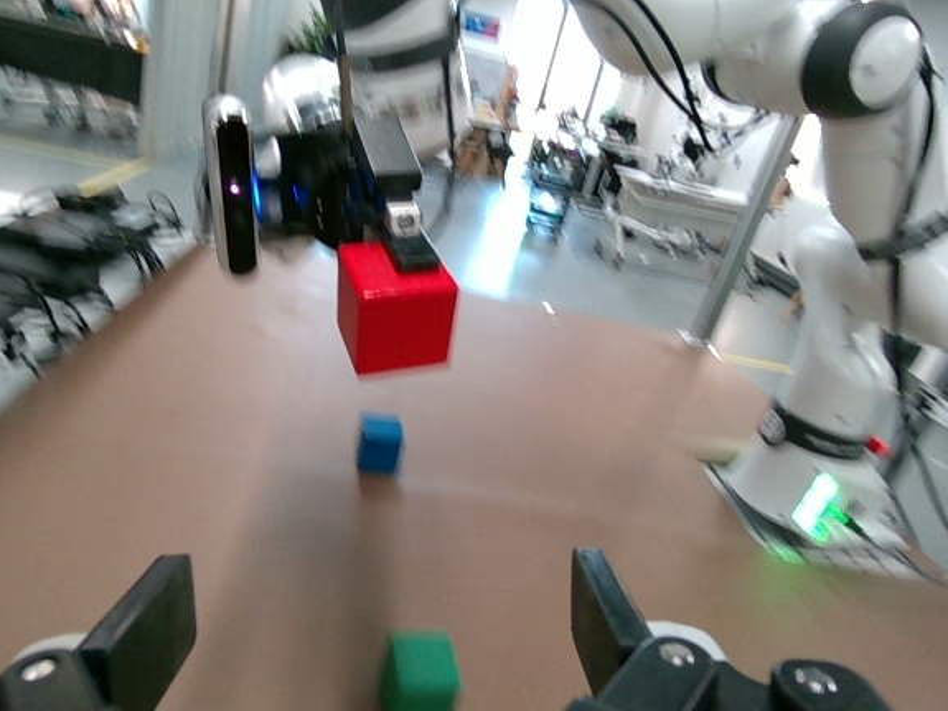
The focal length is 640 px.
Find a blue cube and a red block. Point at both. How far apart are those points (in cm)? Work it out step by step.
Blue cube: pixel (378, 442), depth ≈ 76.7 cm
Red block: pixel (396, 306), depth ≈ 28.9 cm
Gap across the image ≈ 15.8 cm
Depth gap = 76.7 − 28.9 = 47.8 cm
Total distance = √(gap across the image² + depth gap²) = √(15.8² + 47.8²) = 50.3 cm
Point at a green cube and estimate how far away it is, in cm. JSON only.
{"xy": [421, 670], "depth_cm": 47.9}
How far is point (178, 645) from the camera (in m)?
0.143
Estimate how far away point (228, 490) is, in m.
0.695
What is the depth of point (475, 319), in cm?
138.7
